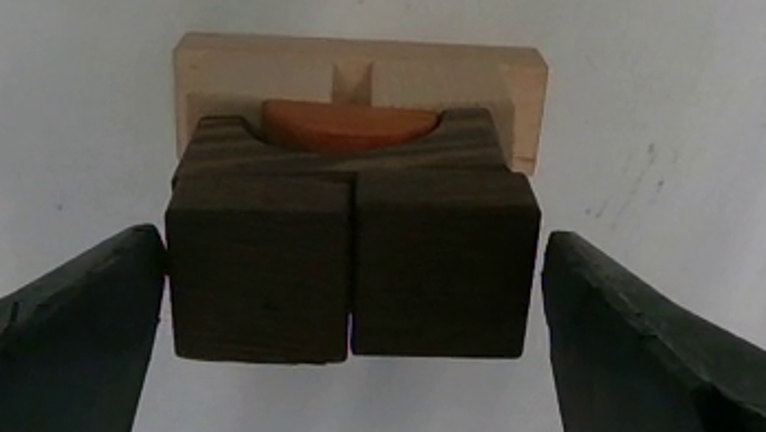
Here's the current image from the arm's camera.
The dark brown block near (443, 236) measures 1.2 inches across.
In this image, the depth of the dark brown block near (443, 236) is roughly 5.6 inches.
